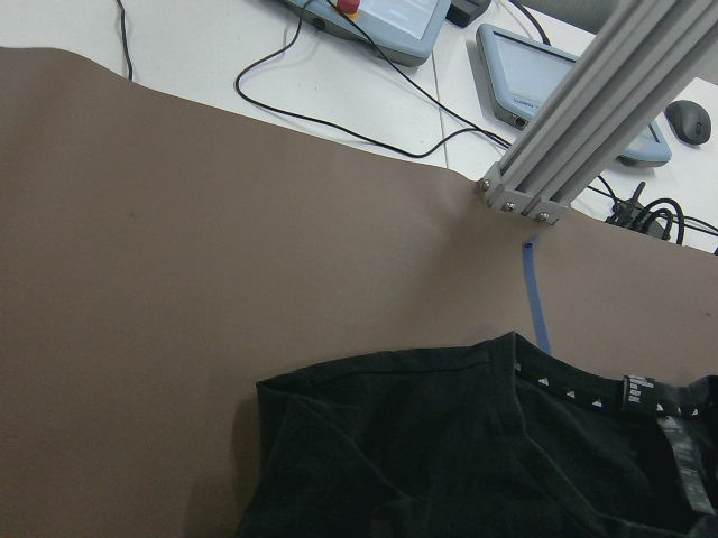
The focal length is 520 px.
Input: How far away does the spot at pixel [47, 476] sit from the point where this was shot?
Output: 21.7 cm
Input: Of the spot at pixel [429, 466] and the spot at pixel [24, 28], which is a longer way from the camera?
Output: the spot at pixel [24, 28]
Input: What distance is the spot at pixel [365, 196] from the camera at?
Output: 38.3 cm
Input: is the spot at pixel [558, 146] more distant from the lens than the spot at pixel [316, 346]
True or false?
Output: true
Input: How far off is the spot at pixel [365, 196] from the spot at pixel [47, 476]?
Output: 25.6 cm
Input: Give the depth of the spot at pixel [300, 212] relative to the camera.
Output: 35.2 cm
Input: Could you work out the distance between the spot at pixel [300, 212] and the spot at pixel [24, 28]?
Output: 38.4 cm
